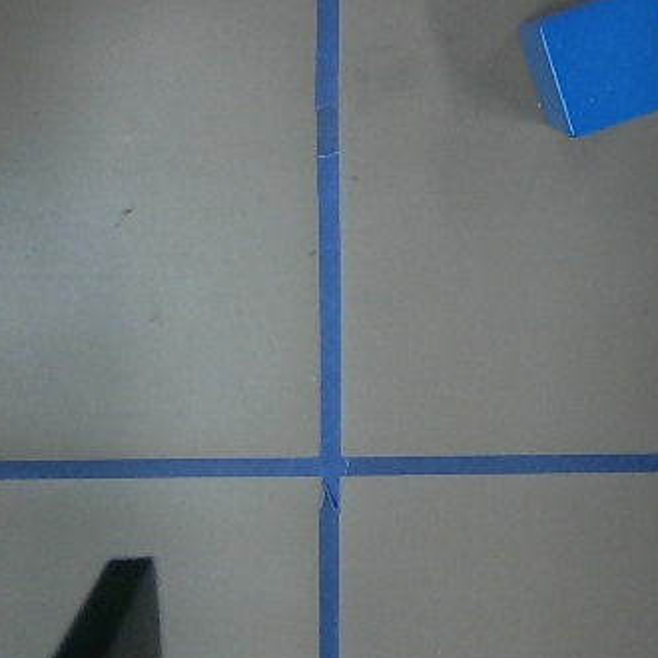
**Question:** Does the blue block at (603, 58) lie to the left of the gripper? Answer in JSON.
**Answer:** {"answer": false}

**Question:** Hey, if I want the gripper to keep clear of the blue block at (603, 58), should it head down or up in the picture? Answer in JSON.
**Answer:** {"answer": "down"}

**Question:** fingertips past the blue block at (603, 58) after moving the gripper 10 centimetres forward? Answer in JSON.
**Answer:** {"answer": false}

